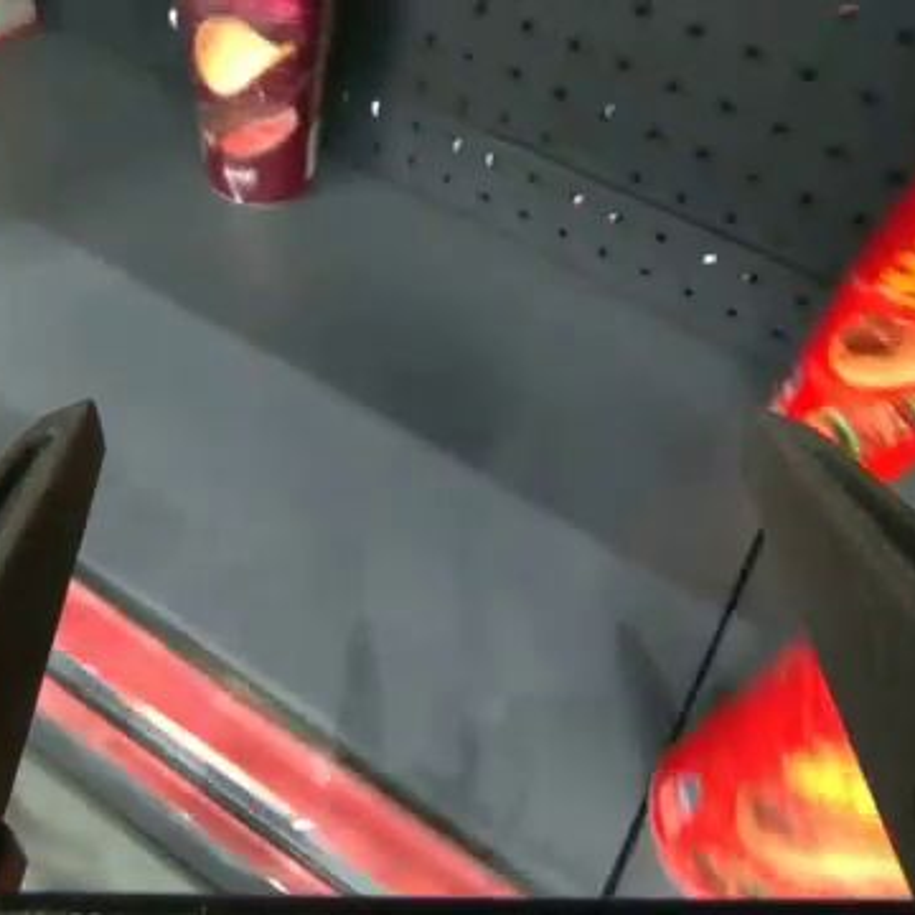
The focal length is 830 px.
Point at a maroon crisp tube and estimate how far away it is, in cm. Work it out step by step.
Location: (260, 87)
Opposite edges: (199, 101), (318, 101)
Span in the image = 318 - 199 = 119 px
True span ≈ 6.3 cm
Depth = focal length · true span / span in the image = 830 · 6.3 / 119 = 43.9 cm
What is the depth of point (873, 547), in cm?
9.0
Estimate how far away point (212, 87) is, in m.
0.425
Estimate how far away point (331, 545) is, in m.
0.359
